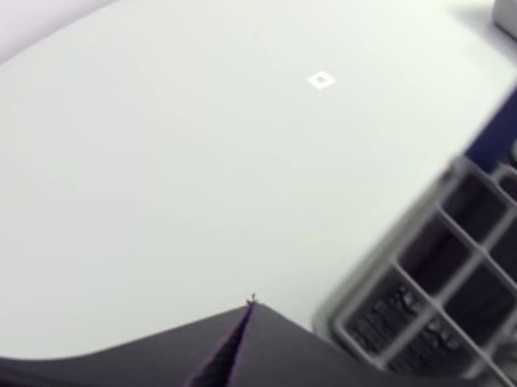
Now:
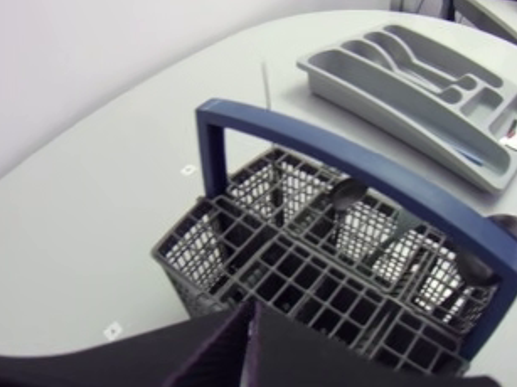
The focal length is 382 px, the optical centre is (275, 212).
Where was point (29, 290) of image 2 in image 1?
[13, 235]
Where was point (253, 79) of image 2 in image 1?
out of view
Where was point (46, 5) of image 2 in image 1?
out of view
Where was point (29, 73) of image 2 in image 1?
out of view
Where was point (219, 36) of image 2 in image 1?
out of view
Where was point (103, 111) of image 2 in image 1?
out of view
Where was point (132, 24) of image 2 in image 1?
out of view
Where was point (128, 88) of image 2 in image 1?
out of view
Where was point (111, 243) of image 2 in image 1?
[167, 178]
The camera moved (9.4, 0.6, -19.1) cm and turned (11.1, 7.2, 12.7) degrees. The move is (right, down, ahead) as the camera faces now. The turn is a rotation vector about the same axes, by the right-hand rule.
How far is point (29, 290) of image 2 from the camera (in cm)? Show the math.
Match in image 1: (13, 235)
Lens distortion: too large to triangulate
Depth ~ 37.8 cm
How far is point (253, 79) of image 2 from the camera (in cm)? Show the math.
Match in image 1: out of view, so can't triangulate
Depth ~ 63.8 cm
